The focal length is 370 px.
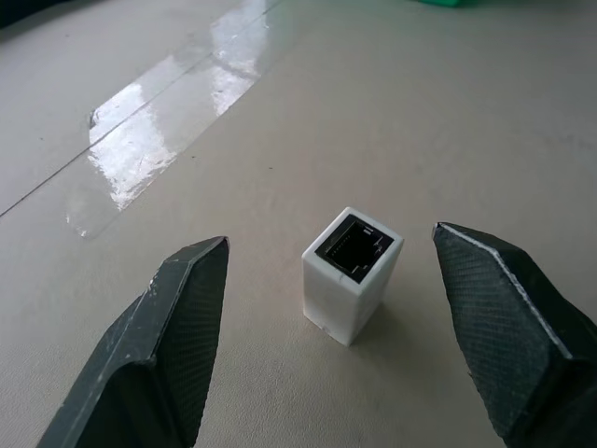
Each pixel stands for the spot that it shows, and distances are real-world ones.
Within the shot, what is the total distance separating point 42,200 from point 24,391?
77 millimetres

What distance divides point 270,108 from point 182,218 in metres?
0.072

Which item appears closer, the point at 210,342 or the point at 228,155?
the point at 210,342

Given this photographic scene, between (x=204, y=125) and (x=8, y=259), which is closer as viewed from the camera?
(x=8, y=259)

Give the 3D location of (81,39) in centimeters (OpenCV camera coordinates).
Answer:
(-13.2, -11.2, 21.9)

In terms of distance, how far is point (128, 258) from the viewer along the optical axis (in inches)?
5.06

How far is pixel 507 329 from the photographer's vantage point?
0.066 meters

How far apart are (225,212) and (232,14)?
162 millimetres

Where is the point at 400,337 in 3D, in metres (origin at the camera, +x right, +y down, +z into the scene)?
(0.030, 0.033, 0.107)

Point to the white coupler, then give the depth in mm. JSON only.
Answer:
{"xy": [352, 273], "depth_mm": 90}

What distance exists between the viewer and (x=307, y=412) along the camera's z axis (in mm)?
99

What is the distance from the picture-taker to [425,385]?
0.096m

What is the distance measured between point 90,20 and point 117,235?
184 millimetres

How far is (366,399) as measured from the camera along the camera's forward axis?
0.323ft

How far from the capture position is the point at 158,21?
23.1 cm

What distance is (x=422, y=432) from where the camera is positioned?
0.292ft

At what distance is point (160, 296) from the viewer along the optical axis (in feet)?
0.217

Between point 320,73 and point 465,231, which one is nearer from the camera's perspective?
point 465,231
